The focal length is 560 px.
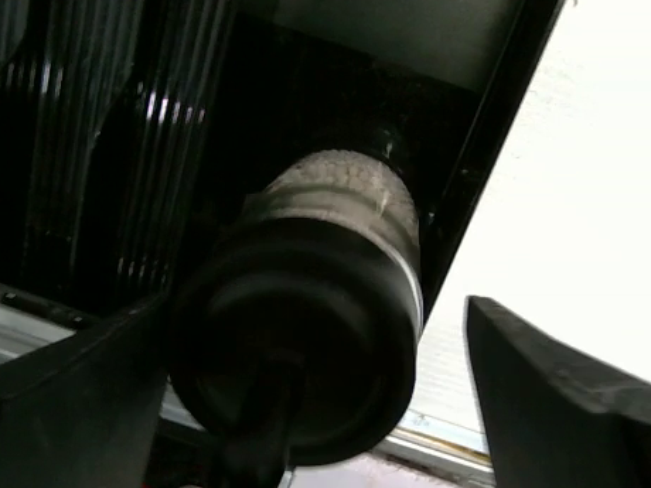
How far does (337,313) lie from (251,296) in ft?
0.063

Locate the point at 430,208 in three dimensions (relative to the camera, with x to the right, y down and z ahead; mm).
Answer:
(43, -14, 224)

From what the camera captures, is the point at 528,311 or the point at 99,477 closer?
the point at 99,477

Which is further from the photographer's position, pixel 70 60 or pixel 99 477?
pixel 70 60

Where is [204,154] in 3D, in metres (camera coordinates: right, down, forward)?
(-0.046, -0.034, 0.213)

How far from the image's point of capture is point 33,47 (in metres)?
0.209

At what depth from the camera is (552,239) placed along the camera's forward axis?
22.8 cm

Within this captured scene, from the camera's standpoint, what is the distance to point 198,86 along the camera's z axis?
7.83 inches

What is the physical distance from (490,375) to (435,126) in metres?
0.116

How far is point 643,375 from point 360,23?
19.6 centimetres

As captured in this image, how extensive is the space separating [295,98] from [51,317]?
12.5 cm

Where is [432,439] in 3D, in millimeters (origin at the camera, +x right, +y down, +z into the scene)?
(53, 97, 273)

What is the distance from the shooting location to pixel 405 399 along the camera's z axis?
0.128m

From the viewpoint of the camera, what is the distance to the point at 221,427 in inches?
5.31

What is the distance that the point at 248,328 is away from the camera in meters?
0.125

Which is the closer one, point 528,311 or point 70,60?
point 70,60

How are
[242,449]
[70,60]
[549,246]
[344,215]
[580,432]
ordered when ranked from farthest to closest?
[549,246] → [70,60] → [344,215] → [242,449] → [580,432]

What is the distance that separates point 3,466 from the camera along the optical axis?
7.7cm

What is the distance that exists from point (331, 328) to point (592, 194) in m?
0.149

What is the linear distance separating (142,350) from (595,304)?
0.192 meters

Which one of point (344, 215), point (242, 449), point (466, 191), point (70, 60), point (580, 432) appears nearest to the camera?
point (580, 432)

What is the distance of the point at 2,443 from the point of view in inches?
3.01

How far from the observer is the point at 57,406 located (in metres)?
0.091
